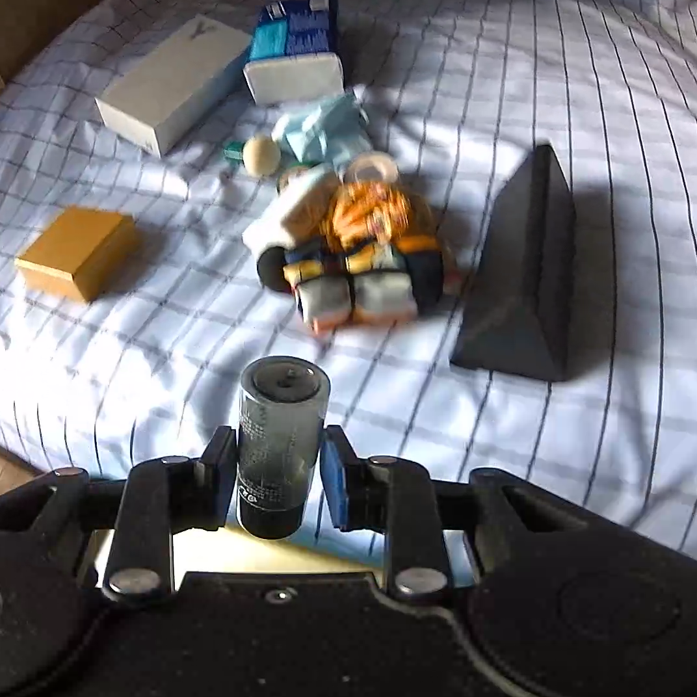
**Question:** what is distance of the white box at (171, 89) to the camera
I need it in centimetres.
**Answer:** Approximately 46.8 centimetres

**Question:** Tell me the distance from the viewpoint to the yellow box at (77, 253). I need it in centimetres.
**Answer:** Approximately 38.3 centimetres

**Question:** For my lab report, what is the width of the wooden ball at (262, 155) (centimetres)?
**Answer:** Approximately 3.7 centimetres

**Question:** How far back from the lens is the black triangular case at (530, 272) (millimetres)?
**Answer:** Approximately 212 millimetres

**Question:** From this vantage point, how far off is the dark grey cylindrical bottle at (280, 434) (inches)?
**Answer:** Approximately 4.9 inches

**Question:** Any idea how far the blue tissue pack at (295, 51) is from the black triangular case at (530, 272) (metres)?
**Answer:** Approximately 0.350 metres

